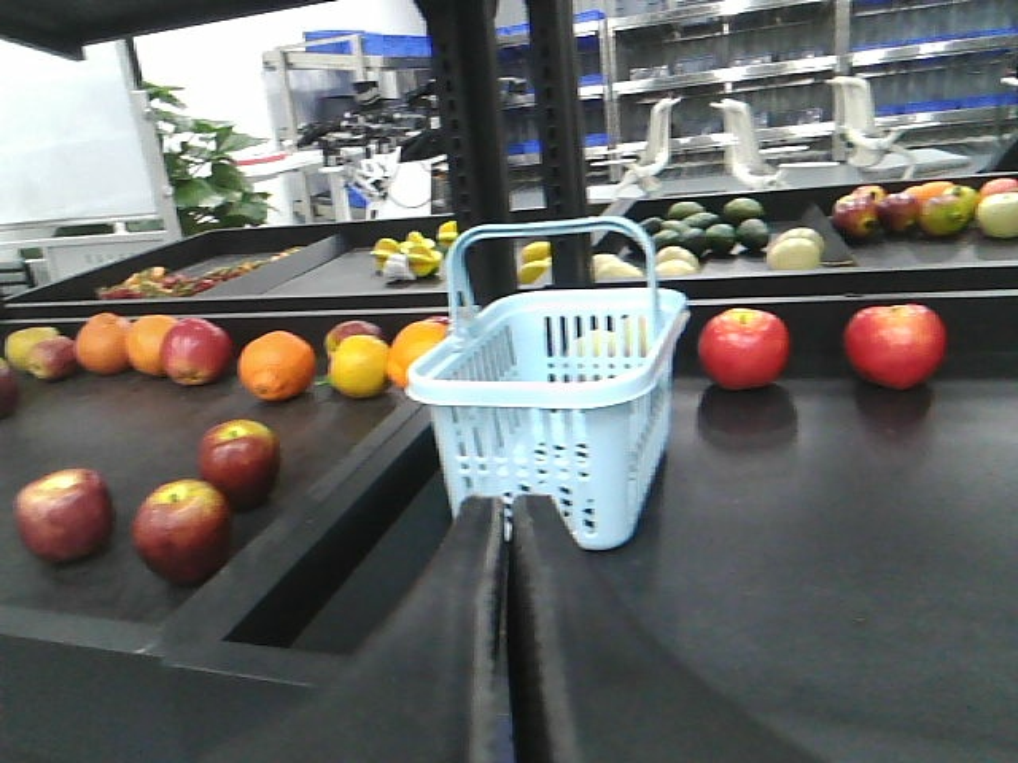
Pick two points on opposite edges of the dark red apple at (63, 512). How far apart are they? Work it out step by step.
Physical size ≈ 7.9 cm
Edges: (52, 472), (77, 558)
Size in pixels = √((77 − 52)² + (558 − 472)²) = 90 px
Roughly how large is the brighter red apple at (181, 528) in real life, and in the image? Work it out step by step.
Physical size ≈ 8.3 cm
Edges: (181, 479), (181, 584)
Size in pixels = 584 − 479 = 105 px
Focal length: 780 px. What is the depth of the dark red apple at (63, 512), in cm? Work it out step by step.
Depth = focal length × physical size ÷ size in pixels = 780 × 7.9 ÷ 90 = 68.5 cm
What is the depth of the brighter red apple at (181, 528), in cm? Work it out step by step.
Depth = focal length × physical size ÷ size in pixels = 780 × 8.3 ÷ 105 = 61.7 cm
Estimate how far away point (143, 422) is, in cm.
103.5
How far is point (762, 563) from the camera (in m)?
0.582
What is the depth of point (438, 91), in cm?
103.7
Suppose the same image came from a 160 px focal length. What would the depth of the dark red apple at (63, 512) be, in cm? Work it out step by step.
Depth = focal length × physical size ÷ size in pixels = 160 × 7.9 ÷ 90 = 14.0 cm
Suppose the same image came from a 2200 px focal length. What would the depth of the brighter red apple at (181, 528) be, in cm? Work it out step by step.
Depth = focal length × physical size ÷ size in pixels = 2200 × 8.3 ÷ 105 = 173.9 cm
